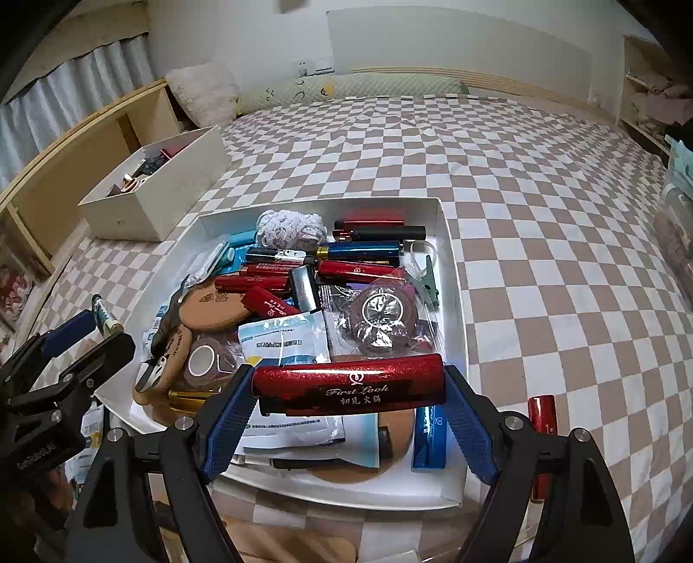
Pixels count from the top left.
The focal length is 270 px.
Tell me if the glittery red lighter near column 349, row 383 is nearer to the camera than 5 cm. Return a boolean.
false

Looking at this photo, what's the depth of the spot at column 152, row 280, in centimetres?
about 24.8 cm

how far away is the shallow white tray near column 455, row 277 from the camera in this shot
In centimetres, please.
about 18.8 cm

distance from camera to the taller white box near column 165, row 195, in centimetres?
about 36.3 cm

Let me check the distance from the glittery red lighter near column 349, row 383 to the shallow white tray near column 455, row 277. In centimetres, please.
about 12.9 cm

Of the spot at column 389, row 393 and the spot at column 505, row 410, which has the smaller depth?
the spot at column 389, row 393

